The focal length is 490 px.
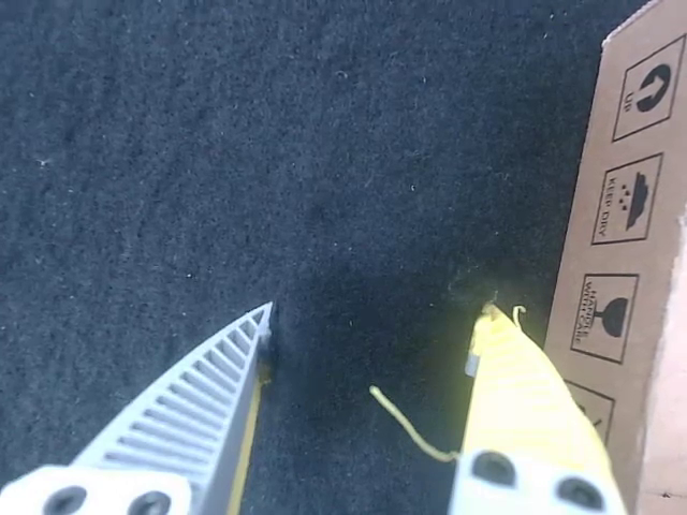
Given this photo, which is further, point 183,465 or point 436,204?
point 436,204

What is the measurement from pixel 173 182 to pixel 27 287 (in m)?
0.052

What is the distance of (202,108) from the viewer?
149 millimetres

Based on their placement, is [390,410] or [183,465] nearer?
[183,465]

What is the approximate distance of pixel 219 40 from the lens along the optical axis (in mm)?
150

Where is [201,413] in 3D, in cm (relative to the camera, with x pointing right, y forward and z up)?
(-2.3, 8.6, -2.9)

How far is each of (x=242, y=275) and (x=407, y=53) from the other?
8.6 centimetres

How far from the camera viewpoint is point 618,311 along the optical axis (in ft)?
0.386

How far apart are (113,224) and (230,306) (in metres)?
0.042

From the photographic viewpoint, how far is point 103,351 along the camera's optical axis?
0.145 meters

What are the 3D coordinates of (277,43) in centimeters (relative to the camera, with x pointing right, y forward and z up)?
(-1.6, 15.1, 6.4)

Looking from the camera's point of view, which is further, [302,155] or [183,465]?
[302,155]

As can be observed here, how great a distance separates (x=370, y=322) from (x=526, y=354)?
0.053 metres

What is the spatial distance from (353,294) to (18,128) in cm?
11.1

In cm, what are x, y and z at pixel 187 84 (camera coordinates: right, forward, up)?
(-4.4, 14.9, 5.0)

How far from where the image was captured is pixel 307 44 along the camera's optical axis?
15.2cm

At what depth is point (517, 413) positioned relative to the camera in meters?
0.090

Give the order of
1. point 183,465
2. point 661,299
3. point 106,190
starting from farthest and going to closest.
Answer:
point 106,190, point 661,299, point 183,465

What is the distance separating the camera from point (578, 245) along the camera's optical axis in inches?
5.74

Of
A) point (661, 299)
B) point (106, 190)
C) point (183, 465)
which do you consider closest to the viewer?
point (183, 465)

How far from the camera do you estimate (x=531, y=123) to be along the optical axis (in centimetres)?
15.6

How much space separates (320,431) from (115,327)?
6.9 cm

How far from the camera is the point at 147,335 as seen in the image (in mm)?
146
